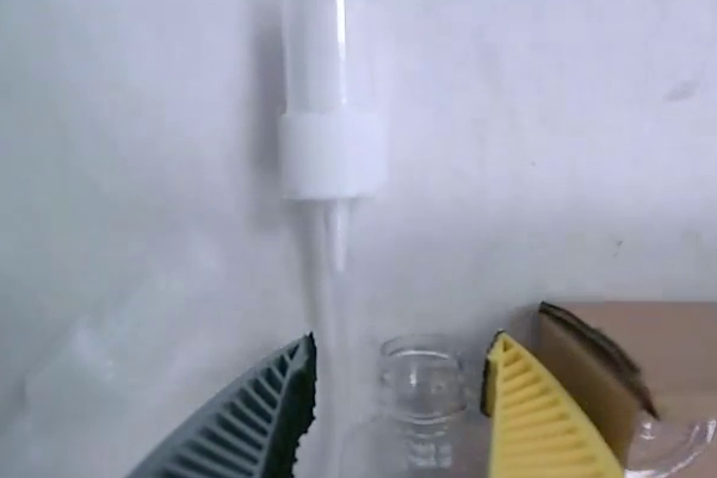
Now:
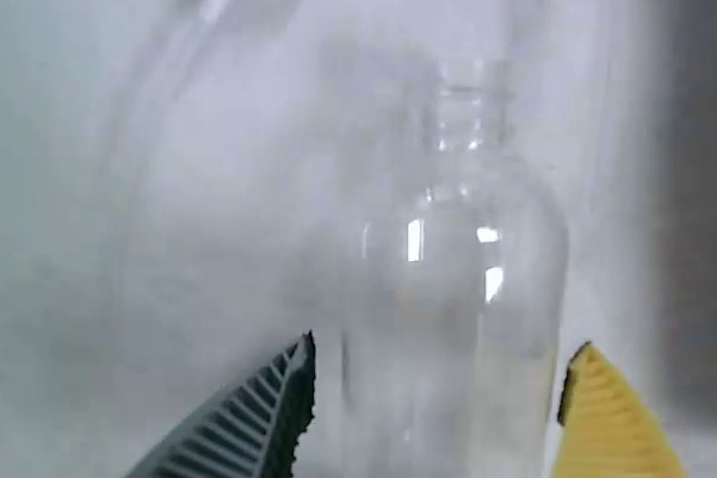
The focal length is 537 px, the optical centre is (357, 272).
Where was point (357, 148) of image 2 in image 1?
out of view
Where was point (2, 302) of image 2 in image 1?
out of view
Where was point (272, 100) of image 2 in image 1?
[105, 467]
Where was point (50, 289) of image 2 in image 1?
out of view
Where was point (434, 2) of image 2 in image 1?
hidden
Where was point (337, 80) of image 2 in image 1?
hidden
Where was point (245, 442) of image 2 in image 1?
on the gripper
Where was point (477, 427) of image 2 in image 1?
out of view
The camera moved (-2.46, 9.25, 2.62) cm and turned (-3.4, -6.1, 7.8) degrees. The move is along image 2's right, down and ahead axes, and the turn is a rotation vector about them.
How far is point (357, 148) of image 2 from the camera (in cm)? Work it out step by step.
Same point in image 1: out of view, so can't triangulate
Depth ~ 13.1 cm
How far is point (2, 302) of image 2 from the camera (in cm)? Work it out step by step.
Same point in image 1: out of view, so can't triangulate
Depth ~ 14.3 cm
